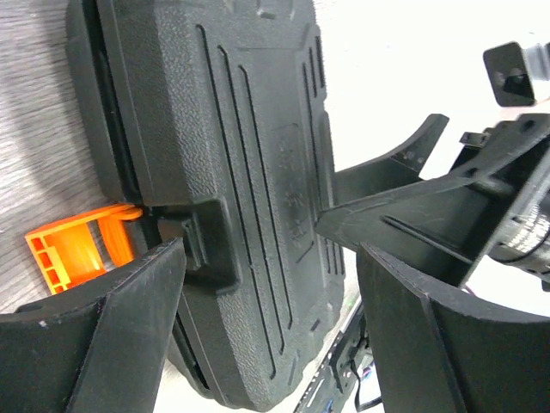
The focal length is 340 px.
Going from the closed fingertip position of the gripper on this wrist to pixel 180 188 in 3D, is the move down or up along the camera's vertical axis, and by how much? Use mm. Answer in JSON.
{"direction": "up", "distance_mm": 25}

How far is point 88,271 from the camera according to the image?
0.166 m

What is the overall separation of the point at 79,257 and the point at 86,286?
8.5 cm

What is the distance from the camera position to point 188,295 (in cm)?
16.2

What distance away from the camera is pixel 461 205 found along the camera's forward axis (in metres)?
0.169

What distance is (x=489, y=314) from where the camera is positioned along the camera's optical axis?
68mm

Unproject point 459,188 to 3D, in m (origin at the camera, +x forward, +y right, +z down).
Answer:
(0.167, 0.092, -0.010)

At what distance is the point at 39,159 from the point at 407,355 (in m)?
0.170

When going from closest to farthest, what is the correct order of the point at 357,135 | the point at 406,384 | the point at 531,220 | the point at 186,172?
the point at 406,384, the point at 186,172, the point at 531,220, the point at 357,135

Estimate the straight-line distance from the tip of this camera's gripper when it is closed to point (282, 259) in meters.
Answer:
0.044

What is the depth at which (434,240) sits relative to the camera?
0.569 feet

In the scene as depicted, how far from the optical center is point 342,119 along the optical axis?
0.395 m

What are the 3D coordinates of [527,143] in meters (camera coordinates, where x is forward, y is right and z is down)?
(0.148, 0.112, -0.029)

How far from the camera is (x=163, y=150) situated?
137 millimetres

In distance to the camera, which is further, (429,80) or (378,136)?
(429,80)

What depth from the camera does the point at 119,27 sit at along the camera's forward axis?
12.5 cm

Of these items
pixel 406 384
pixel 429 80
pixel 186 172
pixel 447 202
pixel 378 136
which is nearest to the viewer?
pixel 406 384

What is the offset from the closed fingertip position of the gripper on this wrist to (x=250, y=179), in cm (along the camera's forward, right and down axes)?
(1.6, -1.0, -3.1)

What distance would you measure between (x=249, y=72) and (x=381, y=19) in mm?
401

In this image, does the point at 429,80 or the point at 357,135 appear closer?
the point at 357,135

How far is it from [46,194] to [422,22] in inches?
22.08

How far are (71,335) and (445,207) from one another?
0.166m

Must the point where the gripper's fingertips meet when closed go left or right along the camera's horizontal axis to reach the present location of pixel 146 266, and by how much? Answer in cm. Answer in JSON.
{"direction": "left", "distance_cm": 3.9}

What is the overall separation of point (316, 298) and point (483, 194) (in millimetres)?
121

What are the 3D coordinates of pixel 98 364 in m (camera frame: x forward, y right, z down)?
(0.074, -0.039, 0.035)

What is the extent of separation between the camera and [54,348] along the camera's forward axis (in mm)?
59

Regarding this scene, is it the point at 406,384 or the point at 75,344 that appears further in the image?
the point at 406,384
